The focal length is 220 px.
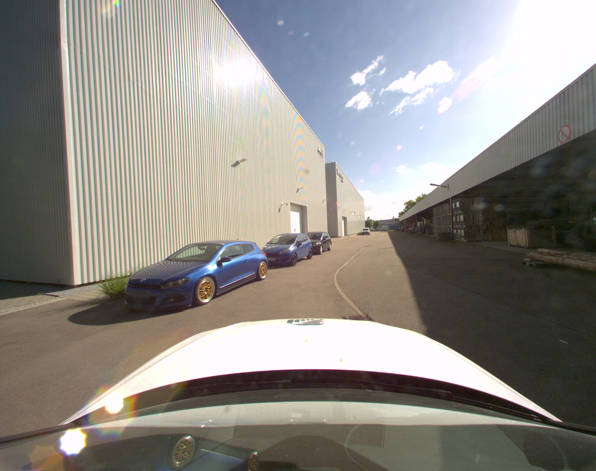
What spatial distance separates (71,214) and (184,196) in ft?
13.6

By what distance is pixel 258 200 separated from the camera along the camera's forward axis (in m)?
16.4

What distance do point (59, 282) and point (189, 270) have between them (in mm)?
5479

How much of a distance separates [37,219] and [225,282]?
7003mm

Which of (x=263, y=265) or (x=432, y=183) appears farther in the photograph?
(x=432, y=183)

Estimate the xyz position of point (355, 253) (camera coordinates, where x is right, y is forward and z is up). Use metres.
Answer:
(3.56, 14.86, -1.28)

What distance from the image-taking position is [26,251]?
24.8 feet

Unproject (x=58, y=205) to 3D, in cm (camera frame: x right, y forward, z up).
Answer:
(-737, 676, 85)

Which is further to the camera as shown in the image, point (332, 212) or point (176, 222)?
point (332, 212)

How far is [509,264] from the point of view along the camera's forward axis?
736 cm

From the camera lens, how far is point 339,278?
7.28 m

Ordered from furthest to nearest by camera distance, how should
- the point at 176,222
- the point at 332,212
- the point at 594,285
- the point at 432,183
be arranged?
the point at 332,212 > the point at 432,183 > the point at 176,222 > the point at 594,285

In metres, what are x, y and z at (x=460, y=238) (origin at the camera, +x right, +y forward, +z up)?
(13.07, 18.39, -0.33)

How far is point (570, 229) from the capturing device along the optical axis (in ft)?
30.3

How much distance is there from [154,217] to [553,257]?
1341 cm

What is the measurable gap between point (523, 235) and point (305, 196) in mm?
18771

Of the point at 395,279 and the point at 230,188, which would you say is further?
the point at 230,188

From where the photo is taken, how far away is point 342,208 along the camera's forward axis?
48027 mm

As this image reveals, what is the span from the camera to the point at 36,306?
16.7 ft

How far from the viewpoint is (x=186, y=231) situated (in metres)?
10.4

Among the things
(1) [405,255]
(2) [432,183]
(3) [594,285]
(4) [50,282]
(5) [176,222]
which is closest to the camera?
(3) [594,285]

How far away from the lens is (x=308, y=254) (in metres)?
12.4

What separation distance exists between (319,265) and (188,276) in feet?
20.7
